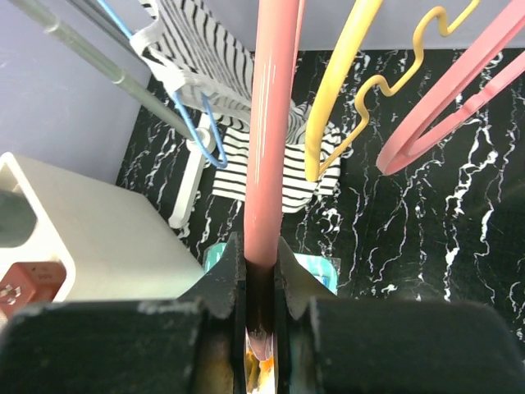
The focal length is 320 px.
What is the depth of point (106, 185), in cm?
63.0
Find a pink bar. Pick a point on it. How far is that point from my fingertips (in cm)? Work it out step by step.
Where the fingertips would meet: pixel (261, 242), depth ≈ 14.9 cm
Pink bar: pixel (277, 16), depth ≈ 8.6 cm
Ahead = object depth - fingertip depth = 8.6 - 14.9 = -6.3 cm
Right of the fingertips ≈ 0.5 cm
Down from the fingertips ≈ -6.9 cm
Straight-line distance = √(ahead² + right² + down²) = √((-6.3)² + 0.5² + (-6.9)²) = 9.4 cm
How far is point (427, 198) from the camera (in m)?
0.505
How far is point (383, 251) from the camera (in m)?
0.512
